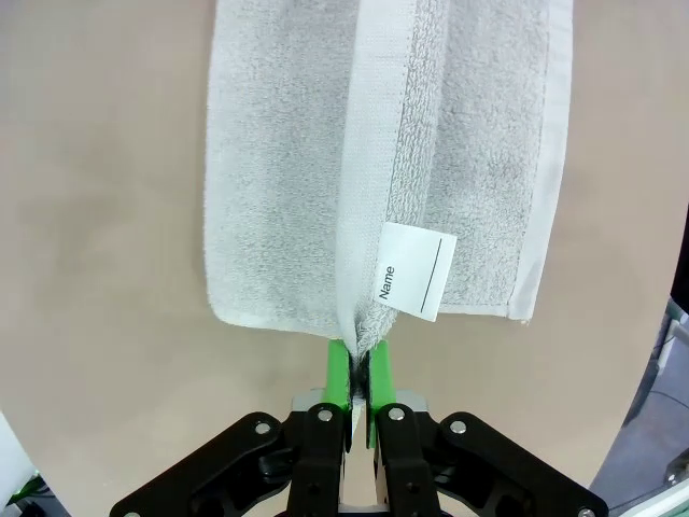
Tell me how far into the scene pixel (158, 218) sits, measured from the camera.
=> approx. 19.8 cm
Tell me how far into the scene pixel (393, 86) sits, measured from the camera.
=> approx. 14.3 cm
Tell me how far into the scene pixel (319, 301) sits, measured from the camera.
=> approx. 21.9 cm
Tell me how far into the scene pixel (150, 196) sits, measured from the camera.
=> approx. 19.3 cm
